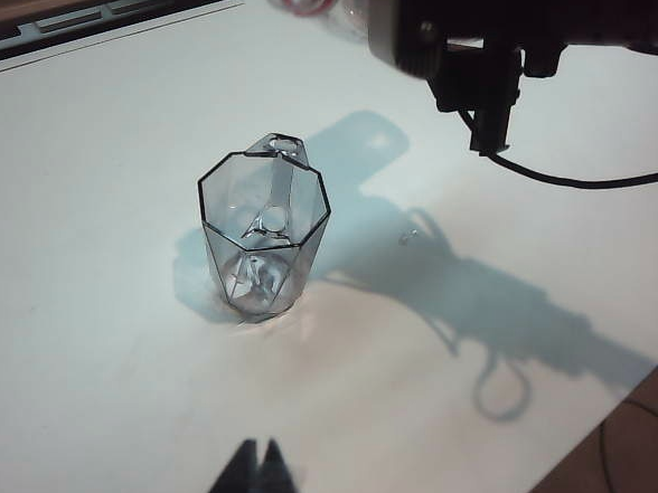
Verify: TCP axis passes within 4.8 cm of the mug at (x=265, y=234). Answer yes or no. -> no
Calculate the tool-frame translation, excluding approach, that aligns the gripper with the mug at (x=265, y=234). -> Left: 28 mm / down: 95 mm.
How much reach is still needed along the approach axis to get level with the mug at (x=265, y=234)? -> About 287 mm.
